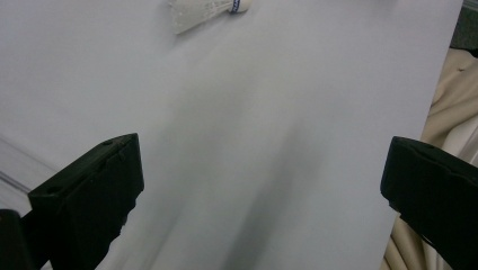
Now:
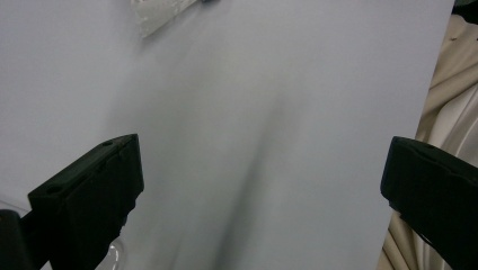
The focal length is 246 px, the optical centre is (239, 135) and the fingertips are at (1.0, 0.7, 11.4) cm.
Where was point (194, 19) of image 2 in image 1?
[220, 26]
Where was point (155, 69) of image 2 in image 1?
[181, 61]
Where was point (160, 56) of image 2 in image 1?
[187, 53]
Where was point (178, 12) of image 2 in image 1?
[208, 17]
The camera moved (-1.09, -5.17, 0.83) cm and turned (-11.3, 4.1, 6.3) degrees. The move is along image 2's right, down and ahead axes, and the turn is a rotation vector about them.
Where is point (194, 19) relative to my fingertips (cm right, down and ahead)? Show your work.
In image 1: (220, 26)
Lens distortion: small
With the camera's turn undone = (220, 26) rotated by (11.3, -4.1, -6.3) degrees = (182, -36)
Disparity in y = -36 − 19 = -55 px
Pixels from centre = -36 − 135 = -171 px
Depth = (focal length × move down − pixels from centre × move ahead) / disparity = (246 × (-5.17) − (-171) × 0.83) / (-55) = (-1271.82 − (-141.93)) / (-55) = -1129.89 / (-55) = 20.5 cm
Right of the camera = (x − centre x) × depth / focal length = (194 − 239) × 20.5 / 246 = -3.8 cm
Down from the camera = (y − centre y) × depth / focal length = (19 − 135) × 20.5 / 246 = -9.7 cm
From the fingertips = (right, down, depth) − fingertips = (-3.8, -9.7, 20.5) − (1.0, 0.7, 11.4) = (-4.8, -10.4, 9.1) cm
If I closed now, would that point be between the fingertips? no
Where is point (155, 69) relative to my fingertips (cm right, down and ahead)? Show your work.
In image 1: (181, 61)
Lens distortion: small
With the camera's turn undone = (181, 61) rotated by (11.3, -4.1, -6.3) degrees = (145, 11)
Disparity in y = 11 − 69 = -58 px
Pixels from centre = 11 − 135 = -124 px
Depth = (focal length × move down − pixels from centre × move ahead) / disparity = (246 × (-5.17) − (-124) × 0.83) / (-58) = (-1271.82 − (-102.92)) / (-58) = -1168.9 / (-58) = 20.2 cm
Right of the camera = (x − centre x) × depth / focal length = (155 − 239) × 20.2 / 246 = -6.9 cm
Down from the camera = (y − centre y) × depth / focal length = (69 − 135) × 20.2 / 246 = -5.4 cm
From the fingertips = (right, down, depth) − fingertips = (-6.9, -5.4, 20.2) − (1.0, 0.7, 11.4) = (-7.9, -6.1, 8.8) cm
If I closed now, would that point be between the fingertips? no
